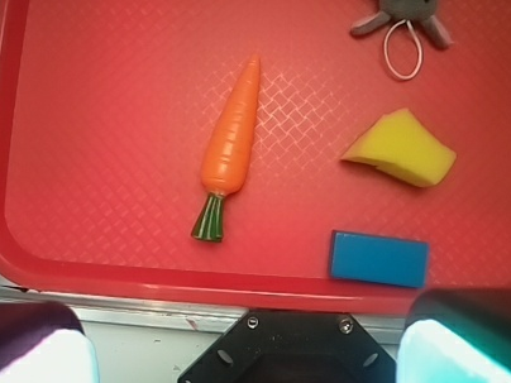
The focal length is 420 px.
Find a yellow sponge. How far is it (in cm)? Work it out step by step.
Position in the image: (397, 145)
Opposite edges: (370, 129), (432, 185)
Span in the image = sqrt((432 - 370)^2 + (185 - 129)^2) = 84 px
Physical span ≈ 5.6 cm
Distance from the camera = focal length * physical span / span in the image = 420 * 5.6 / 84 = 28.0 cm
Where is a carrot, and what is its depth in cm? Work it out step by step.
Position in the image: (225, 159)
Opposite edges: (206, 241), (252, 57)
Span in the image = sqrt((252 - 206)^2 + (241 - 57)^2) = 190 px
Physical span ≈ 13.7 cm
Distance from the camera = focal length * physical span / span in the image = 420 * 13.7 / 190 = 30.3 cm
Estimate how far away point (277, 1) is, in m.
0.317
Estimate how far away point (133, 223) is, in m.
0.304
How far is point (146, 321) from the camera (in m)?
0.300
